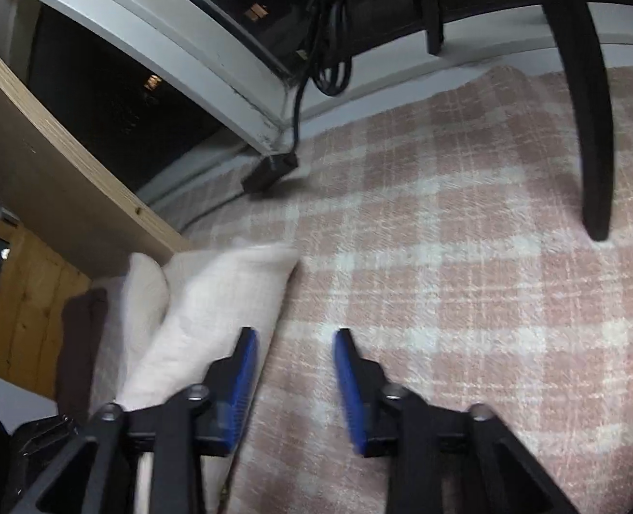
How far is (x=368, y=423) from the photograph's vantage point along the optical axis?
7.1 centimetres

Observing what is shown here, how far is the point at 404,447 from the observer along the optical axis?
0.057m

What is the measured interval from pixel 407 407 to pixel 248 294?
0.118 meters

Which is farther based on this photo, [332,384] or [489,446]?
[332,384]

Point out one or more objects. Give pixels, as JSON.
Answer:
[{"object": "plaid blanket", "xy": [463, 284]}]

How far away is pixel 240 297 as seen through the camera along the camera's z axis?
0.547 feet

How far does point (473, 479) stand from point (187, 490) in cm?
6.6

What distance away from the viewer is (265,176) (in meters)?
0.220

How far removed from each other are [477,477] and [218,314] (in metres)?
0.150

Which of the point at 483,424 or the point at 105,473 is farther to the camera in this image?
the point at 483,424

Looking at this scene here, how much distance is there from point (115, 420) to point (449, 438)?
0.304 feet

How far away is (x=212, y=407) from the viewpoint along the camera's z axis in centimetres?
7.4

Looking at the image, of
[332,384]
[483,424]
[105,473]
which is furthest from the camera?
[332,384]

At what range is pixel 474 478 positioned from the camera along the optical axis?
5.0cm

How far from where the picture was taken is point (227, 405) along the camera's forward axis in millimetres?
76

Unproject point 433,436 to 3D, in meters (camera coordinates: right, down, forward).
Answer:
(0.030, 0.044, 0.060)

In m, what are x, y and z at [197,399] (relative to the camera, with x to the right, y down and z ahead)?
(-0.033, 0.041, 0.073)

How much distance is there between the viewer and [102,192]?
0.199m
